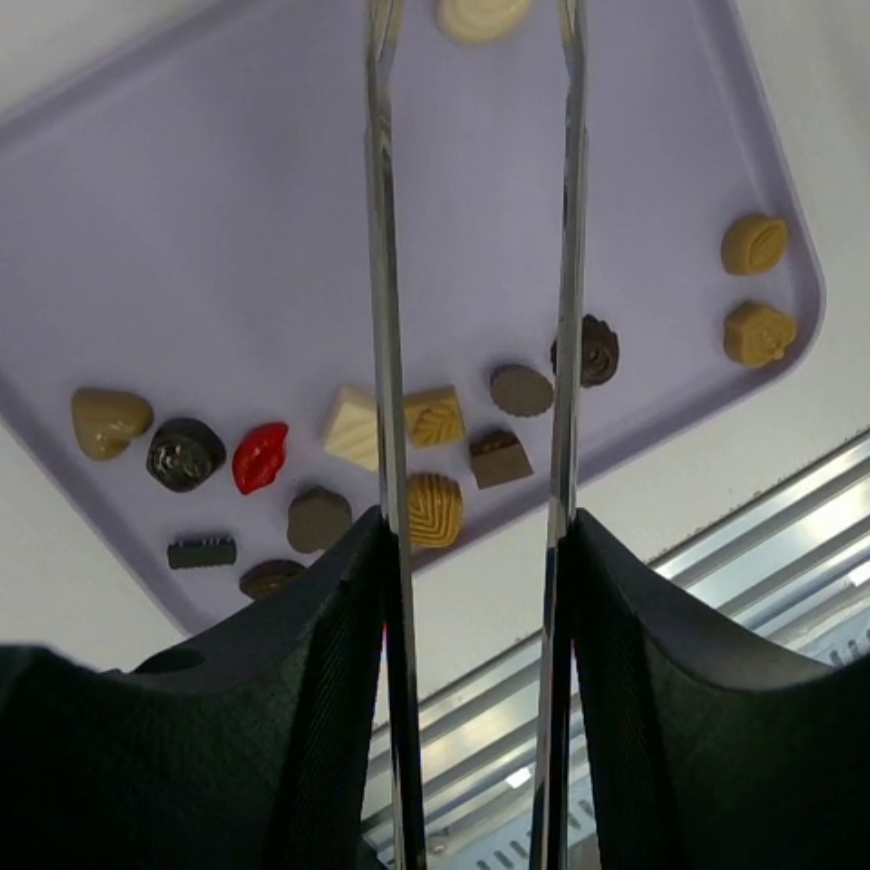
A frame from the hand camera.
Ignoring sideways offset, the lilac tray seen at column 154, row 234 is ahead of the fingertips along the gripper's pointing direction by 0.141 m.
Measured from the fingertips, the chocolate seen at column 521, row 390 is 0.137 m away.
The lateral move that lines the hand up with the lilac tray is 0.119 m left.
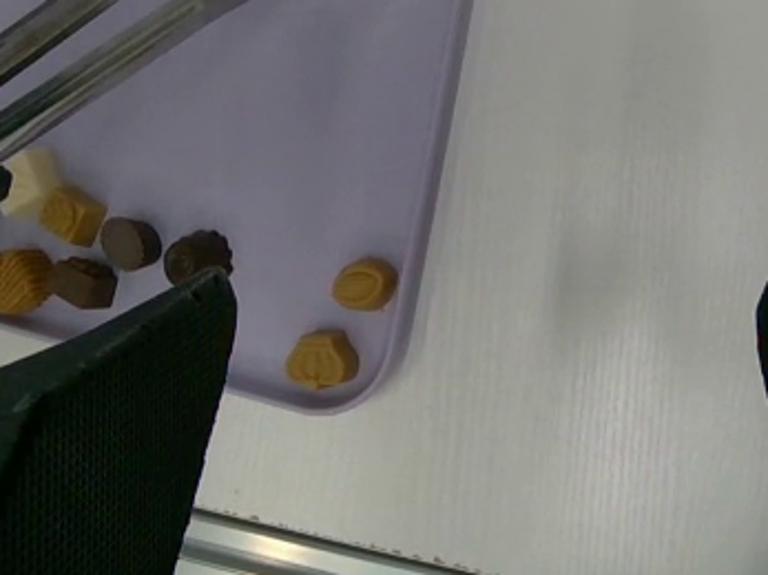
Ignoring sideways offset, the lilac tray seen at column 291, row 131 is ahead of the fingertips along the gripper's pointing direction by 0.175 m.
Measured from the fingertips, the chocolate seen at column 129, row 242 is 0.274 m away.
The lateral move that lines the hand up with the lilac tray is 0.091 m left.
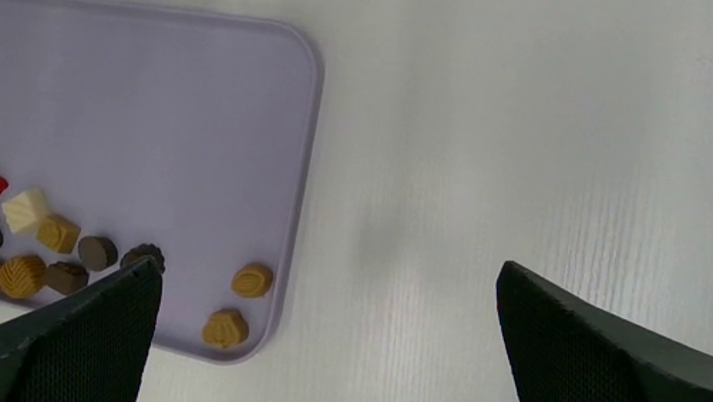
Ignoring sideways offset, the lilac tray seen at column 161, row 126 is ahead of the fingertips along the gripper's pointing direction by 0.198 m.
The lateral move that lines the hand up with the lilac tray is 0.116 m left.
